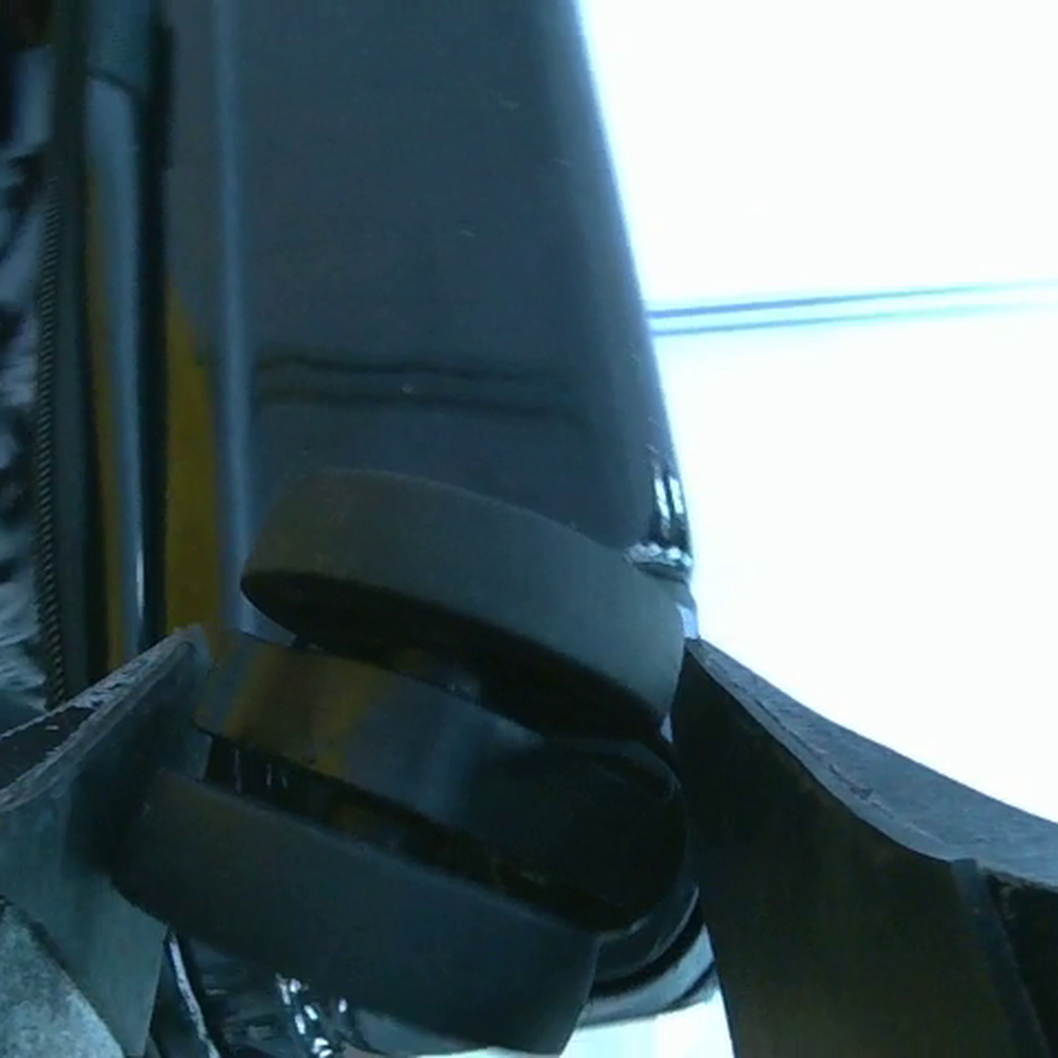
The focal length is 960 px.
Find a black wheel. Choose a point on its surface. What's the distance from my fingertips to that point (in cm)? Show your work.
Where the fingertips would meet: at (442, 650), depth ≈ 14.9 cm
Black wheel: at (397, 563), depth ≈ 10.8 cm
Forward = object depth − fingertip depth = 10.8 − 14.9 = -4.1 cm
Right of the fingertips ≈ -0.5 cm
Down from the fingertips ≈ -1.5 cm
Distance = √(forward² + right² + down²) = √((-4.1)² + (-0.5)² + (-1.5)²) = 4.4 cm
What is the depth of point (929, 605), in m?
0.874
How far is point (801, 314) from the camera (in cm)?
93.7
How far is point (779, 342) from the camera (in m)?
0.946
